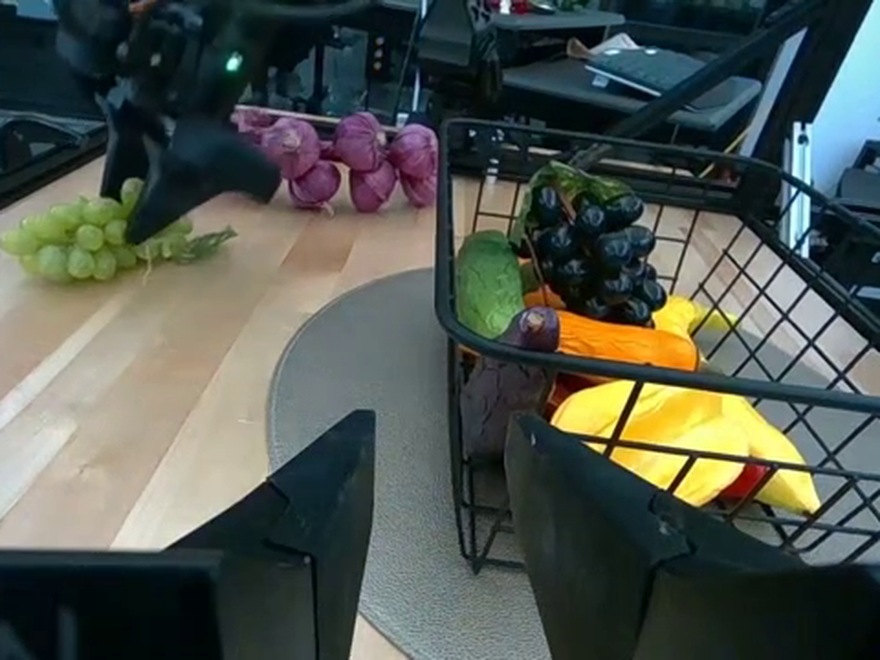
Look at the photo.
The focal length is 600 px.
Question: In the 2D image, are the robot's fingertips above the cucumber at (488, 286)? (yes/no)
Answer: No.

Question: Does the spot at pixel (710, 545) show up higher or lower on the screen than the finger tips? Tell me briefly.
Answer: The spot at pixel (710, 545) is lower in the image.

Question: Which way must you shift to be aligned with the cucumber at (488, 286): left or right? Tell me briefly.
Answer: Right, that's it.

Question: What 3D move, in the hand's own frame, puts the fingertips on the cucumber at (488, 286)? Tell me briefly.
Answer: You'd move 4.3 cm right, 3.1 cm down and 21.8 cm forward.

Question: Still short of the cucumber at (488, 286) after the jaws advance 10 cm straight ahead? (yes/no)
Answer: Yes

